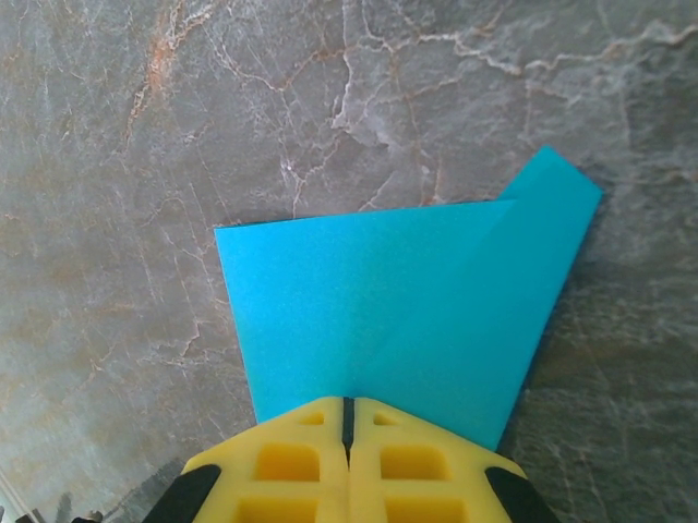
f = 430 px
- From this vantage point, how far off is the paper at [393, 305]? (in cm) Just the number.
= 7.8
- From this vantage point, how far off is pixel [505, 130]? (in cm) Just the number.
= 6.1
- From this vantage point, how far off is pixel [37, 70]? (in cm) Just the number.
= 15.8
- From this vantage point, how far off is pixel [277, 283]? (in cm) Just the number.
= 9.7
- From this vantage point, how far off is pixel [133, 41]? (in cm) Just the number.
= 11.5
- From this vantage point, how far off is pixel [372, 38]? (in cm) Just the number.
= 7.1
